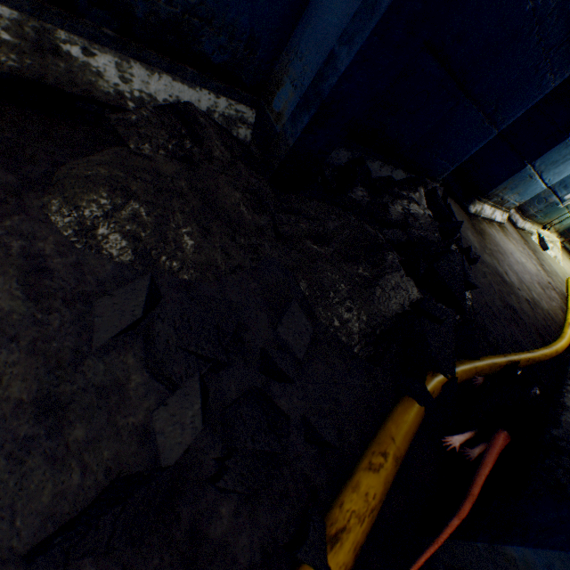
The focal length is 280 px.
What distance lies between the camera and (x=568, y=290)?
4199mm

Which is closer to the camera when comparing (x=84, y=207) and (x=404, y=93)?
(x=84, y=207)

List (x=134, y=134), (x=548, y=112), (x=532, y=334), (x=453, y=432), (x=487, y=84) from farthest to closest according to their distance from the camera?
(x=548, y=112) > (x=532, y=334) > (x=487, y=84) > (x=453, y=432) > (x=134, y=134)

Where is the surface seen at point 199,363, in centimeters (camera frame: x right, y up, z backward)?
(-17, -16, -56)

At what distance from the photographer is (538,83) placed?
1625 millimetres

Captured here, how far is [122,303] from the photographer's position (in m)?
0.53

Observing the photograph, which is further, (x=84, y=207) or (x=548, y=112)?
(x=548, y=112)

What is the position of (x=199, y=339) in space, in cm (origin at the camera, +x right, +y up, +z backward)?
(-17, -11, -57)

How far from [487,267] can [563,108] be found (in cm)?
156

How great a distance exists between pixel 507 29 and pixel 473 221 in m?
2.12

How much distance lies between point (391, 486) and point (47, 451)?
0.74 metres

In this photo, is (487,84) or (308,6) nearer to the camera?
(308,6)

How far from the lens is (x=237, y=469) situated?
0.49 meters

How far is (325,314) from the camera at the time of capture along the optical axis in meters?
0.89

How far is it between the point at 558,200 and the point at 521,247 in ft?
4.66

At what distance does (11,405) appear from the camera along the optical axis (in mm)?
415

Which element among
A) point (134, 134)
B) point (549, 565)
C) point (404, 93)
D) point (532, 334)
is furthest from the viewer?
point (532, 334)

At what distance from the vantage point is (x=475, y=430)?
2.70 feet

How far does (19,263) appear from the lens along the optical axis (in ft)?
1.67

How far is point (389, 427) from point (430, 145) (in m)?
1.71

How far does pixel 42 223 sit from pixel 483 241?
10.8 ft

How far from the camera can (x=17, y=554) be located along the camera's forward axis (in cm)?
35

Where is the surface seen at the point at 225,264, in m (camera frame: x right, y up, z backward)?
(-0.16, 0.05, -0.76)
